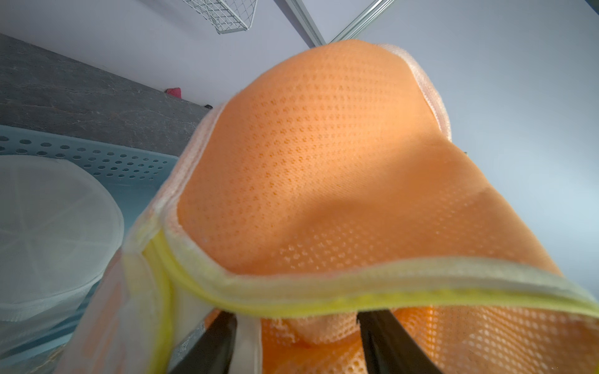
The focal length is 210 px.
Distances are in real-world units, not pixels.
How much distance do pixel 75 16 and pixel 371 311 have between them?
586mm

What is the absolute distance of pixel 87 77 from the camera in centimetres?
39.6

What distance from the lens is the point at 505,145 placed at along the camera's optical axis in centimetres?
56.3

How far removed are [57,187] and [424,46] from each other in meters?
0.859

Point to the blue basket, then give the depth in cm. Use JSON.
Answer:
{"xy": [96, 159], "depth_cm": 29.3}

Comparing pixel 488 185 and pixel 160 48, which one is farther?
pixel 160 48

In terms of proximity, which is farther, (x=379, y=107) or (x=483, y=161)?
(x=483, y=161)

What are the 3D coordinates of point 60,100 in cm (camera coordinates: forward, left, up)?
(34.1, 39.3, 12.8)

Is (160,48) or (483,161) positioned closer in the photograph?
(160,48)

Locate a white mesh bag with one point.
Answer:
[48, 210]

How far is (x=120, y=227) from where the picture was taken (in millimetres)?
286

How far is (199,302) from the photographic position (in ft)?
0.239

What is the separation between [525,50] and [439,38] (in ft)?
0.672

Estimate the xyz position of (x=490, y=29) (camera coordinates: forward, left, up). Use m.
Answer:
(0.570, -0.511, 0.395)

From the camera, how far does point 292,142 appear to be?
3.45 inches

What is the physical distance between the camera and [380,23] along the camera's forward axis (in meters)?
0.681

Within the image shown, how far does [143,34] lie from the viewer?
0.429 meters

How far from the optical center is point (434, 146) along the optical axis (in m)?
0.122

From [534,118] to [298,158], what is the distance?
0.765m
